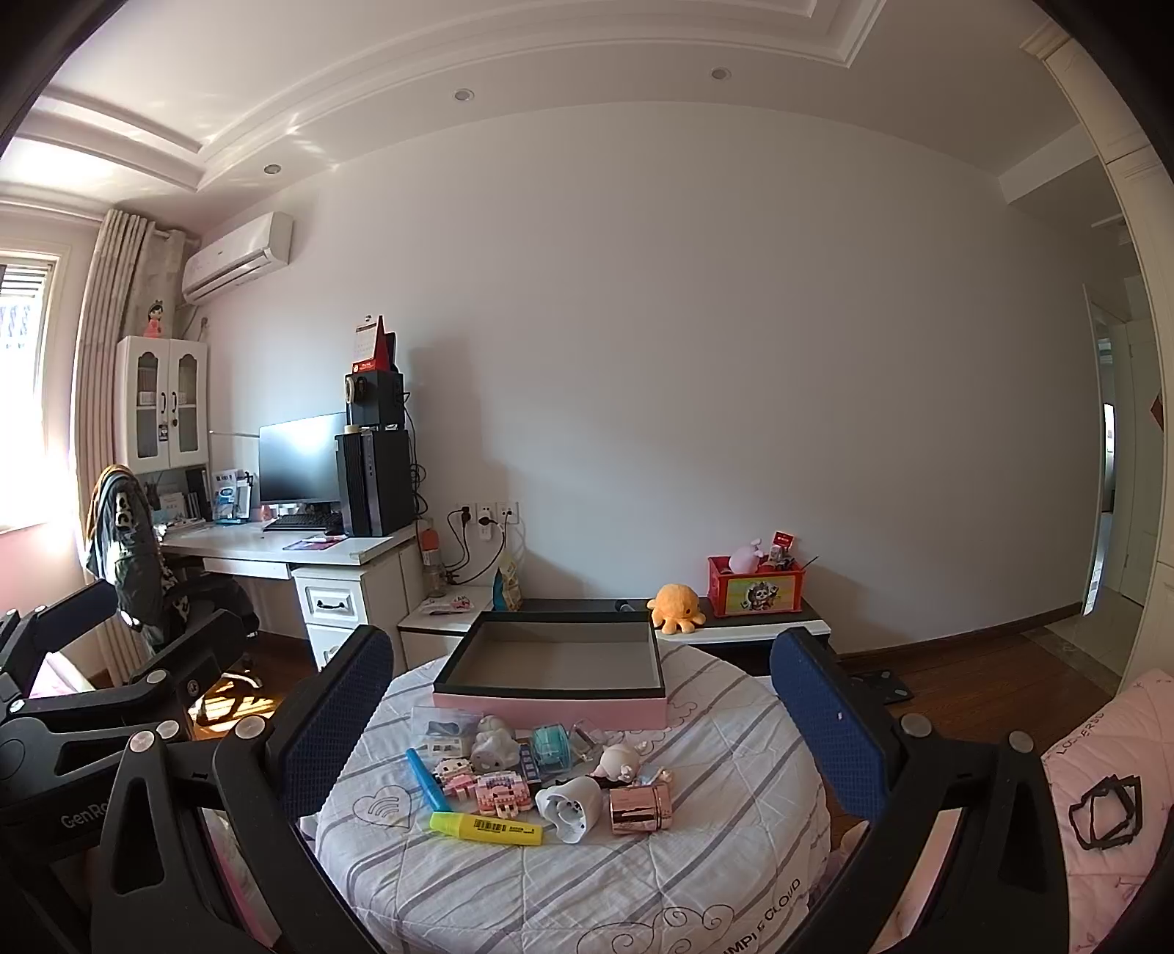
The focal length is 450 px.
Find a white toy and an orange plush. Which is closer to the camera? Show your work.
White toy: pixel (572, 803), depth: about 32.4 cm
Orange plush: pixel (674, 607), depth: about 141.3 cm
Comparison: 32.4 < 141.3
Closer to the camera: white toy
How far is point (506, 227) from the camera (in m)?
1.598
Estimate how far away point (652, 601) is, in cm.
152.9
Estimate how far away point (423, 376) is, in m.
1.704
